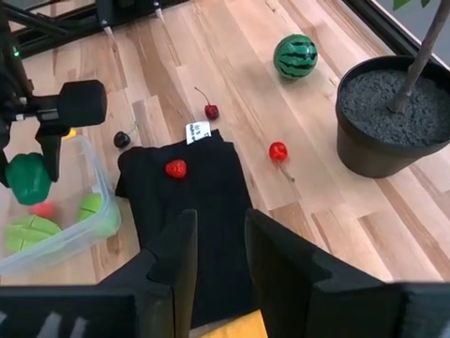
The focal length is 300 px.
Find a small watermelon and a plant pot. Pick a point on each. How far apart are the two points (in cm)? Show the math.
Small watermelon: at (295, 53), depth ≈ 42.2 cm
Plant pot: at (374, 158), depth ≈ 32.0 cm
Difference across the image ≈ 15.9 cm
Depth difference = 42.2 − 32.0 = 10.2 cm
Total distance = √(difference across the image² + depth difference²) = √(15.9² + 10.2²) = 18.9 cm
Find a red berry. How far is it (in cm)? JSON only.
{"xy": [176, 165], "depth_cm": 40.0}
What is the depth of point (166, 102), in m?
0.490
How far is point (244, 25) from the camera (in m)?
0.549
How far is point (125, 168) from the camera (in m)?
0.404
